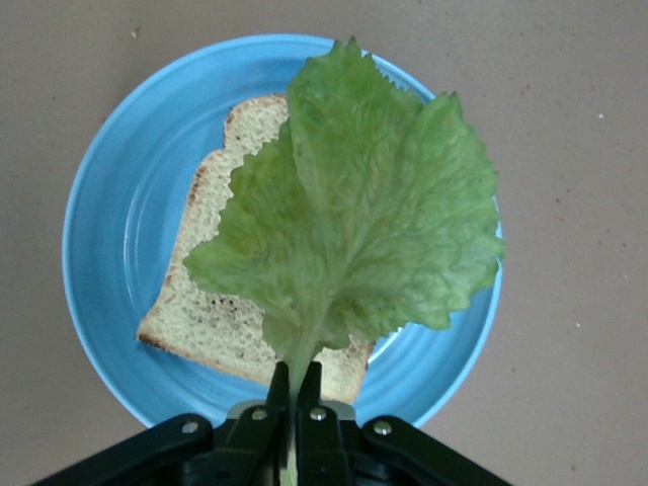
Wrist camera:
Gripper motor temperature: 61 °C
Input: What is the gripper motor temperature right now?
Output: The gripper motor temperature is 61 °C.
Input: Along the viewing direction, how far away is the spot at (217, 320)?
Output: 18.2 centimetres
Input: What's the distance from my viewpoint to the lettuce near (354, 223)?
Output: 12.6 centimetres
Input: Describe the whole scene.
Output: A black gripper holds a green lettuce leaf by its stem above a slice of bread on a round blue plate. The plate sits on a plain greyish-brown surface with a few small specks on it.
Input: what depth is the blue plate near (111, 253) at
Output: 18.4 centimetres
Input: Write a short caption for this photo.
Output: A lettuce leaf is held over bread on a blue plate.
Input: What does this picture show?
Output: It shows a gripper holding a lettuce leaf over a slice of bread on a blue plate.
